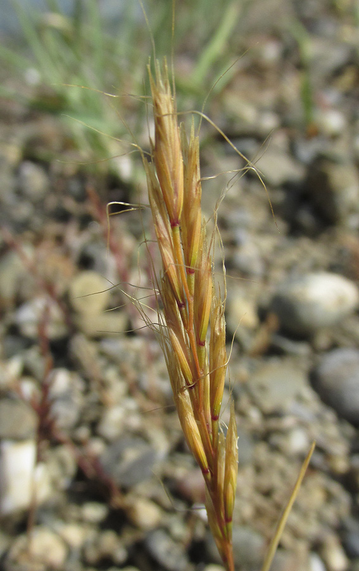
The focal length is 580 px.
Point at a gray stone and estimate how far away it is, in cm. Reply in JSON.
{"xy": [276, 386], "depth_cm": 20.5}
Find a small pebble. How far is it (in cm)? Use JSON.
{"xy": [40, 316], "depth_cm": 21.9}
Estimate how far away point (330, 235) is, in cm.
27.3
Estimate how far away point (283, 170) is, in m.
0.306
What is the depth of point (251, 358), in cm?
21.7
